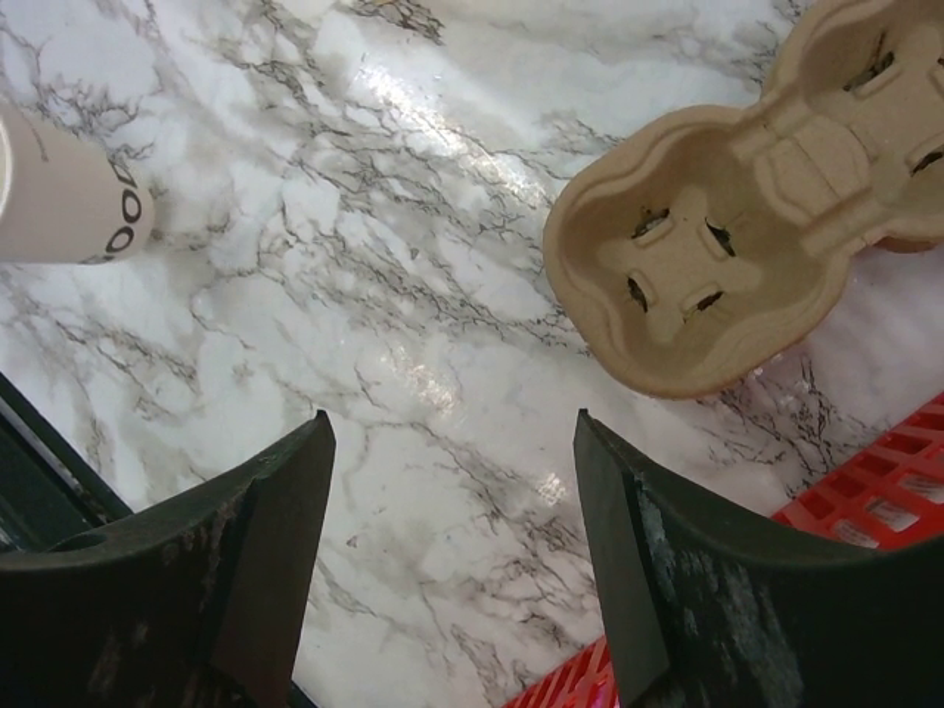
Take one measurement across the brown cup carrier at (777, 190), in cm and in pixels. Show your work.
Actual size ≈ 8.4 cm
Edge pixels: (719, 106), (843, 284)
Apparent size = √((843 − 719)² + (284 − 106)²) = 217 px
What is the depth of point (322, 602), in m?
0.374
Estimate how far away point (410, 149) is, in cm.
33.4
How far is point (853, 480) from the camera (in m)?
0.248
